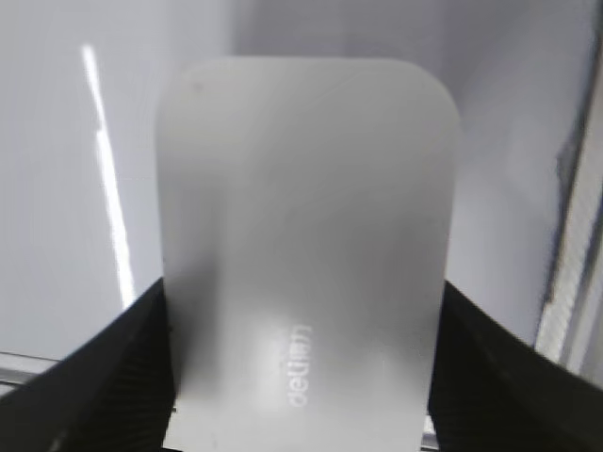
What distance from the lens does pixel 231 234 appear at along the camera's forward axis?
0.102m

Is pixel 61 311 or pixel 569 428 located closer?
pixel 569 428

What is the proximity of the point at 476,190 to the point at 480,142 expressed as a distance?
0.019 meters

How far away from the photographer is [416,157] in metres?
0.096

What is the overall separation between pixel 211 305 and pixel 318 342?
2.6 cm

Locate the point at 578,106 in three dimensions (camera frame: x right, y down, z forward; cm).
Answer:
(9.4, -3.5, 16.0)

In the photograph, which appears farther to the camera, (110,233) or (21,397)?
(110,233)

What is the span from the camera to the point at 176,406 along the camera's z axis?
114 mm

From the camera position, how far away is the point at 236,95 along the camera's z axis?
0.095 m

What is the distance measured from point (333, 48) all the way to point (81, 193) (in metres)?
0.129

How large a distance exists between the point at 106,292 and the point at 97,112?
90 millimetres

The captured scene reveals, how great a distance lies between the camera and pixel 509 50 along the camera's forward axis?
0.506 ft

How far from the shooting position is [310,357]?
109 millimetres

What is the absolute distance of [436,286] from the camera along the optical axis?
0.103 metres

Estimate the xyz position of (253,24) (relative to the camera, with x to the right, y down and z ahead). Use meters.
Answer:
(-0.018, -0.066, 0.166)

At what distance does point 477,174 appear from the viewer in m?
0.176

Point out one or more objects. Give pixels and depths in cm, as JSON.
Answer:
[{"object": "white flat rounded-rectangle eraser", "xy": [306, 245], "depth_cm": 10.1}]

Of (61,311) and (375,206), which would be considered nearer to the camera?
(375,206)
